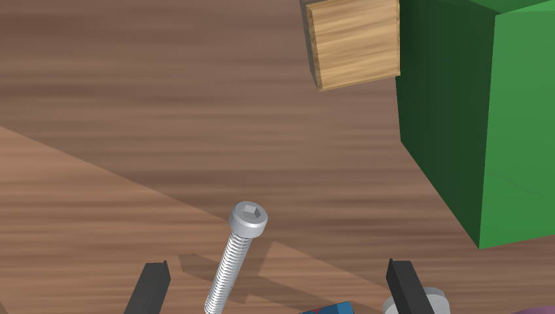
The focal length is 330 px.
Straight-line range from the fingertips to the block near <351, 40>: nine centimetres.
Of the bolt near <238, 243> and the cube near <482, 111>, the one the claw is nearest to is the bolt.
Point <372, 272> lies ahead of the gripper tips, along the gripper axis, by one centimetre.
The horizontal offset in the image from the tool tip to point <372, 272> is four centimetres to the right.
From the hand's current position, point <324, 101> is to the right.
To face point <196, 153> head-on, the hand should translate three centimetres to the left and five centimetres up.
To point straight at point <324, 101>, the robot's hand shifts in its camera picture up.
